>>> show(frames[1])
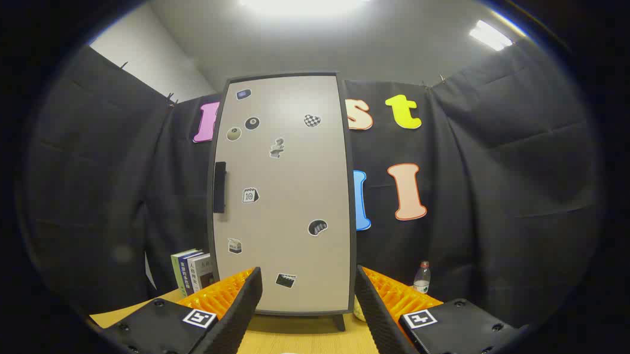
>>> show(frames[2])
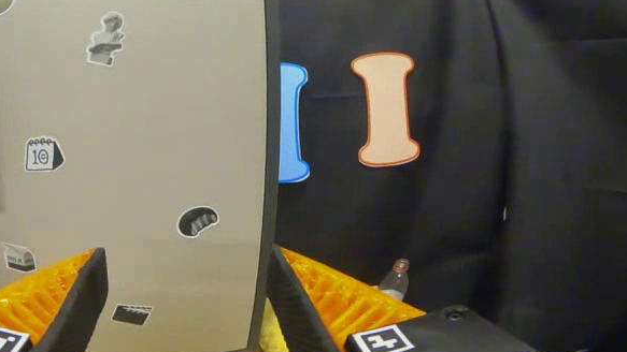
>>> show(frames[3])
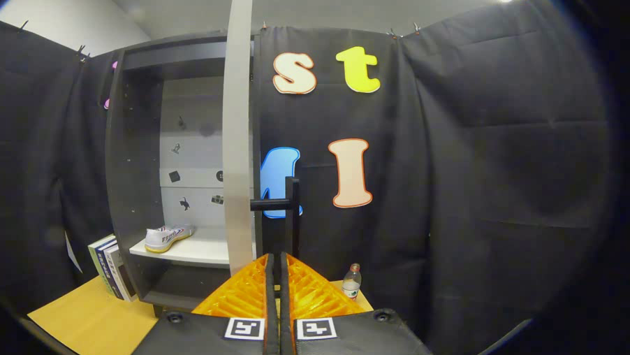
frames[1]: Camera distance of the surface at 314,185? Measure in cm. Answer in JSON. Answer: {"value_cm": 48.7}
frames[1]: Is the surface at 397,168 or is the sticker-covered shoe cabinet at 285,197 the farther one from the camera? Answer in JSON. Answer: {"value": "surface at 397,168"}
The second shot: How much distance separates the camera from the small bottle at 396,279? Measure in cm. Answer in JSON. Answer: {"value_cm": 67.8}
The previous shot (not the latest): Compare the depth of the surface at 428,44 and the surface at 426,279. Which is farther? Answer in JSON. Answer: {"value": "surface at 426,279"}
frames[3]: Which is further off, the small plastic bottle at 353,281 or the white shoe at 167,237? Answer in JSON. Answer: {"value": "small plastic bottle"}
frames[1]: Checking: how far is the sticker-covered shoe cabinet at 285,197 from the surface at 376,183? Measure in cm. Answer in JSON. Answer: {"value_cm": 58.8}
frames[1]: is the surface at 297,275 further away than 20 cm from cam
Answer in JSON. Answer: {"value": true}
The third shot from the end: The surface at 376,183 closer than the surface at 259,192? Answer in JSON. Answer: {"value": false}
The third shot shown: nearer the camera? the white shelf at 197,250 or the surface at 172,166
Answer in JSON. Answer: {"value": "white shelf at 197,250"}
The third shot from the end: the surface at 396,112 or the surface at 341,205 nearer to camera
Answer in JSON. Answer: {"value": "surface at 341,205"}
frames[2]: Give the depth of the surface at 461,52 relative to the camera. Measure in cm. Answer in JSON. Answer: {"value_cm": 84.5}
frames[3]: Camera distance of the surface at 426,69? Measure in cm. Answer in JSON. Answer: {"value_cm": 83.2}
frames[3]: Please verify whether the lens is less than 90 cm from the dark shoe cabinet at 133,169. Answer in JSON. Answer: {"value": true}
